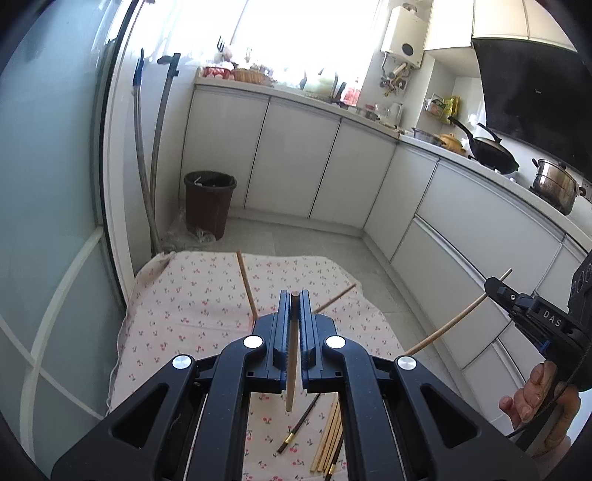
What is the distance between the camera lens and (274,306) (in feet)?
1.655

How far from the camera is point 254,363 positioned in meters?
0.068

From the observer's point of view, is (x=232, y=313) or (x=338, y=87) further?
(x=338, y=87)

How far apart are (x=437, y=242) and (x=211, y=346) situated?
0.986 meters

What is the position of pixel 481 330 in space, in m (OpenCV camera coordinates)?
(0.700, 0.334, 0.600)

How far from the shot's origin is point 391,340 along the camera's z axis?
50.5cm

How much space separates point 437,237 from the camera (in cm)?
91.1

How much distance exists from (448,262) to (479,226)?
21.4cm

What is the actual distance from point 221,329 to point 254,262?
24.0cm

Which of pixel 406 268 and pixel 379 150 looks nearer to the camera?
pixel 406 268

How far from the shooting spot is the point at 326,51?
4.331 ft

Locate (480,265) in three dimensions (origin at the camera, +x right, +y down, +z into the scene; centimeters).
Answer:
(71.5, 9.2, 66.9)

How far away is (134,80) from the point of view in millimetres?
326

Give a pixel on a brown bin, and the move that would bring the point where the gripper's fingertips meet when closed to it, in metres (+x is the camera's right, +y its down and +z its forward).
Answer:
(209, 201), offset (-0.384, -0.214, 0.822)

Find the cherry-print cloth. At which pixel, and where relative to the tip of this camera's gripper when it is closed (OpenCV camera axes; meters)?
(192, 296), offset (-0.230, 0.088, 0.334)

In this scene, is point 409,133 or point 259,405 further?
point 409,133

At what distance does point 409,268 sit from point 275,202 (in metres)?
0.833

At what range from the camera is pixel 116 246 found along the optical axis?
12.90 inches

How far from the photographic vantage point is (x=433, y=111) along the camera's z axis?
125.7 cm
